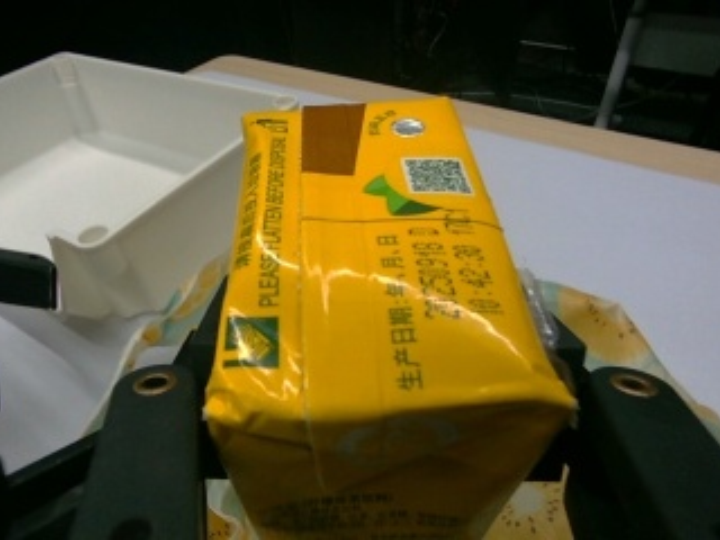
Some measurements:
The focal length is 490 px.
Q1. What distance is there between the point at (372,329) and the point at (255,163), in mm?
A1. I get 45 mm.

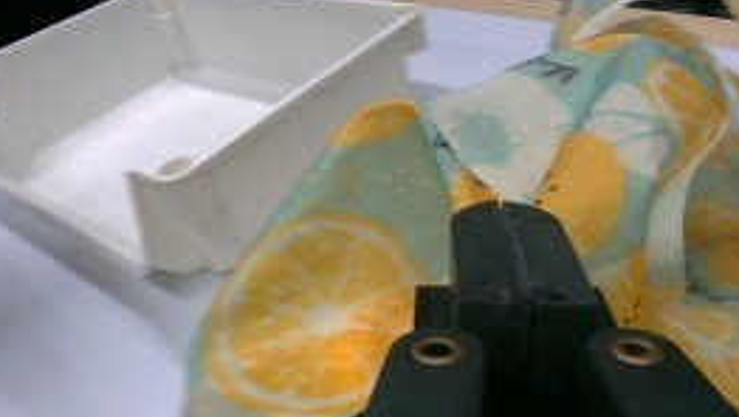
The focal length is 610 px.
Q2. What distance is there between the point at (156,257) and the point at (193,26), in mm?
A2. I get 288 mm.

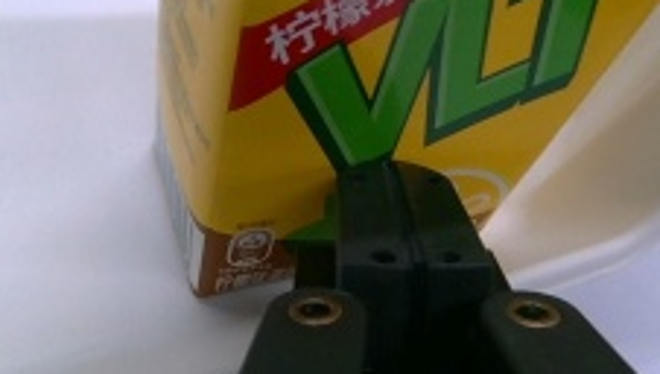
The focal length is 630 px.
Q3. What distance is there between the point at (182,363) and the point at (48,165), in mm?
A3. I get 53 mm.

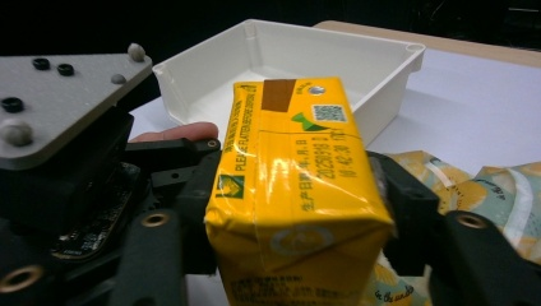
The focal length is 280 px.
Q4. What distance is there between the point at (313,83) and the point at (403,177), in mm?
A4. I get 46 mm.

